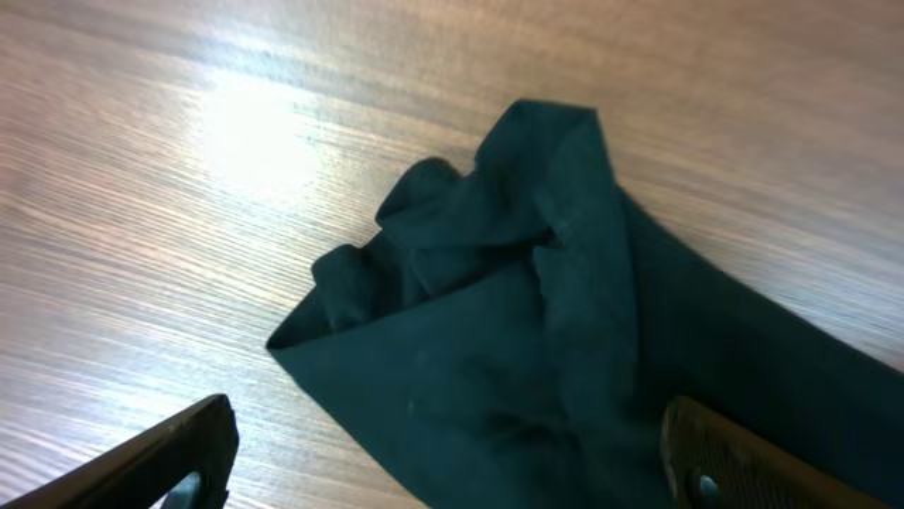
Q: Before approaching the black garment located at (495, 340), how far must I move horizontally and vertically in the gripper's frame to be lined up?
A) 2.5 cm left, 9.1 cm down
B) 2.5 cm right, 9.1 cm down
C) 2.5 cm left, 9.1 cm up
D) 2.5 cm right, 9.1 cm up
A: B
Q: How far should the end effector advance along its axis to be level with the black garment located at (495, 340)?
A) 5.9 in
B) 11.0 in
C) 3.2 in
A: A
